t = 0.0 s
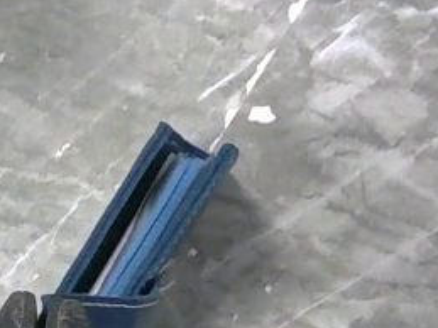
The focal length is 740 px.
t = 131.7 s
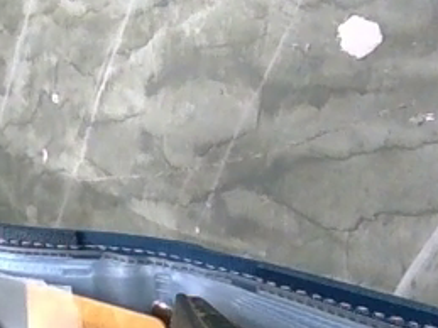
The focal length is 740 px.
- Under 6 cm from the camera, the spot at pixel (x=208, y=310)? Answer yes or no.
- No
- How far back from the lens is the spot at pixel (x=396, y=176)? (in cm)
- 13.0 cm
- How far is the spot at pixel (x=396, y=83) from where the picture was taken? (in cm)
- 12.8 cm
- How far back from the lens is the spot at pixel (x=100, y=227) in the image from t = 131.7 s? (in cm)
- 17.3 cm
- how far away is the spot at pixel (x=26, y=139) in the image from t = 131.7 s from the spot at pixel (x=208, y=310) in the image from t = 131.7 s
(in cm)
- 7.7 cm
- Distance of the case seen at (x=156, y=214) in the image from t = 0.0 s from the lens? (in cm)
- 19.3 cm
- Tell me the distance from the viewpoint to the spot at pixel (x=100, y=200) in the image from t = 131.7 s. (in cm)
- 17.2 cm
